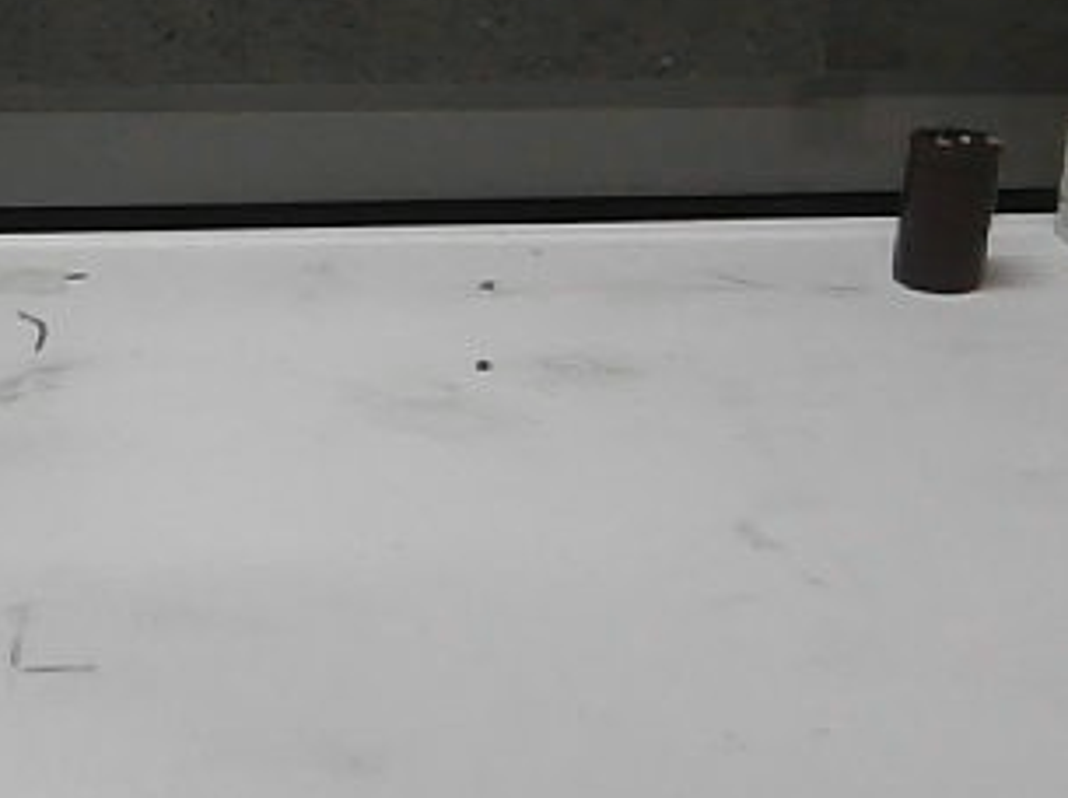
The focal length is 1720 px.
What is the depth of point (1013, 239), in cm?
64.1
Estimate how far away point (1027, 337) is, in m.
0.563
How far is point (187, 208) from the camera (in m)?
0.665
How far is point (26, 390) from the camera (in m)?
0.538
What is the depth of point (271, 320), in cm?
58.8
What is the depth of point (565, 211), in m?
0.667
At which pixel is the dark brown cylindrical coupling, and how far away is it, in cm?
(943, 236), 57.9 cm
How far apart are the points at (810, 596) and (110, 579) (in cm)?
17.6
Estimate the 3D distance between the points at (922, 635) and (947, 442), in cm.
10.1
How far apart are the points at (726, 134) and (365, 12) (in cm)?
14.7
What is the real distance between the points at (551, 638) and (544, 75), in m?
0.277
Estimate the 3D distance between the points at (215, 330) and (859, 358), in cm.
21.1
